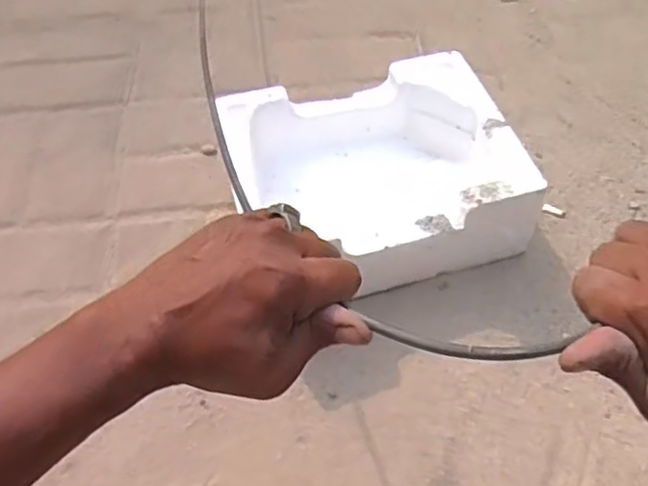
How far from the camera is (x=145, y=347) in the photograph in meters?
0.318

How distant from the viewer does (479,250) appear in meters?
0.695

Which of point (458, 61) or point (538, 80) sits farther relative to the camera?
point (538, 80)

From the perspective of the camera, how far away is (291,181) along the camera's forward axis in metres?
0.797

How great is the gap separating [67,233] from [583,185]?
0.630 metres

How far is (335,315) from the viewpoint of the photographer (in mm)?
319

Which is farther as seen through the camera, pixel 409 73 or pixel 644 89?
pixel 644 89

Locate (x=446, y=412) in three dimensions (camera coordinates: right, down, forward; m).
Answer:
(0.120, 0.165, 0.647)

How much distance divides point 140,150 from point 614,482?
2.194 ft

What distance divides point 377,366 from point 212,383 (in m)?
0.366

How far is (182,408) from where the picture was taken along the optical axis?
0.662m

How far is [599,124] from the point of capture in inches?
33.49

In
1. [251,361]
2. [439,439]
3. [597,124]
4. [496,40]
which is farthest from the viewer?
[496,40]

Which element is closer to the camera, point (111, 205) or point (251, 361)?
point (251, 361)

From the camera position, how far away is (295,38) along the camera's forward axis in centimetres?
98.5

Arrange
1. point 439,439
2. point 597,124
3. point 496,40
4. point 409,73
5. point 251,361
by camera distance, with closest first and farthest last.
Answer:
point 251,361 → point 439,439 → point 409,73 → point 597,124 → point 496,40

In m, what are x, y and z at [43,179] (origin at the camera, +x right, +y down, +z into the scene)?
(-0.352, -0.080, 0.845)

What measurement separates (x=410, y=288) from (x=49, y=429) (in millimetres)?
477

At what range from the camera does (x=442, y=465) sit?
0.617 meters

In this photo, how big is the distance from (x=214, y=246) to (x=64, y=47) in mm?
765

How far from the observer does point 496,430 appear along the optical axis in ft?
2.076

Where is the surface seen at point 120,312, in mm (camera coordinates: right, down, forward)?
(-99, 34, 329)

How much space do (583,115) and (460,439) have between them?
18.76 inches
